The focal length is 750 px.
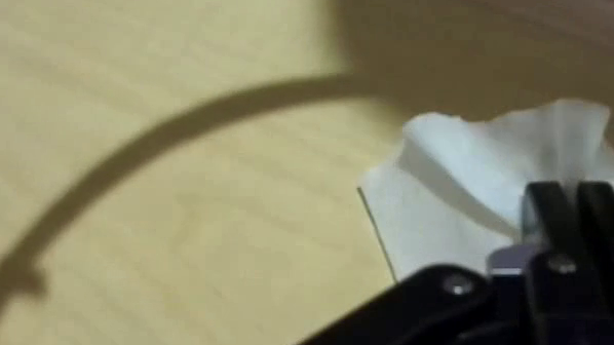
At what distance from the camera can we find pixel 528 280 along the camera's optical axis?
0.121 m

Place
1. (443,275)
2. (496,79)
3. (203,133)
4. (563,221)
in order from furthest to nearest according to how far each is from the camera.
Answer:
(203,133), (496,79), (563,221), (443,275)

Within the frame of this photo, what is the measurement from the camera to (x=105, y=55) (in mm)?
273

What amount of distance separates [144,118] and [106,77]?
2.4 cm

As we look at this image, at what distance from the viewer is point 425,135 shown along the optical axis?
17.9cm

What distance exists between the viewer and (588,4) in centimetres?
22.0

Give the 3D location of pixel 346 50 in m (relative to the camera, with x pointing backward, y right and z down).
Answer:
(-0.241, 0.013, -0.039)

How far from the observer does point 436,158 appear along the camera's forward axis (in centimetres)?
17.7

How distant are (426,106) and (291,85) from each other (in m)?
0.045

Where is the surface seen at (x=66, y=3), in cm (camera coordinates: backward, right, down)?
(-29.0, -8.5, -6.1)

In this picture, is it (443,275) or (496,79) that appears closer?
(443,275)

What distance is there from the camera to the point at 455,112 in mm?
220

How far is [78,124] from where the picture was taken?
26.4 centimetres

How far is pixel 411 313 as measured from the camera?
113mm

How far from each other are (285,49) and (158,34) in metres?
0.048

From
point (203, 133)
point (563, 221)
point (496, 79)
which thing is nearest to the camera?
point (563, 221)

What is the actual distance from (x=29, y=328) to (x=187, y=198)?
57 millimetres

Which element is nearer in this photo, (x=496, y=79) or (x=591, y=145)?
(x=591, y=145)

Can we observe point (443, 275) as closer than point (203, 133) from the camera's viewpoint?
Yes

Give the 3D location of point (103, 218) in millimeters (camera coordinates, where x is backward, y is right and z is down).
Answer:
(-245, -61, 14)

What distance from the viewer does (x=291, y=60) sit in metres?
0.247

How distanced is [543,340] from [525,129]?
83 millimetres

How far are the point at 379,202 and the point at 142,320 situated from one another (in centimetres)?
8.2
